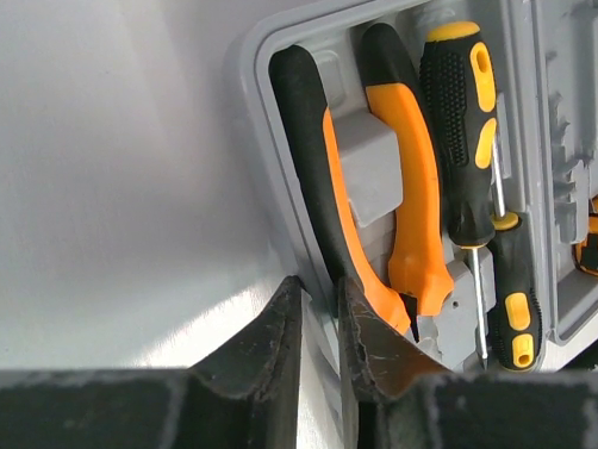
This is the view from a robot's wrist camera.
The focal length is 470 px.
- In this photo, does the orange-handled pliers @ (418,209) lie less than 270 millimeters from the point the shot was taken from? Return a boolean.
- true
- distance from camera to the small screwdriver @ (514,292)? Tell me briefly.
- Maybe 204 millimeters.
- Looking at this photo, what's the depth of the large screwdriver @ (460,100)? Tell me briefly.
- Depth: 150 millimeters.
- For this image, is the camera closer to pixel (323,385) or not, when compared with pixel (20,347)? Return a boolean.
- false
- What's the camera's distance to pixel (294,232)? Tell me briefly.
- 133 millimeters from the camera.
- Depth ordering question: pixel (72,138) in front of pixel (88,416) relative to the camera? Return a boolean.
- false
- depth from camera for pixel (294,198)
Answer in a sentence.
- That's 129 millimeters.
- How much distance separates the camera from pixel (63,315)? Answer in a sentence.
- That's 126 millimeters.
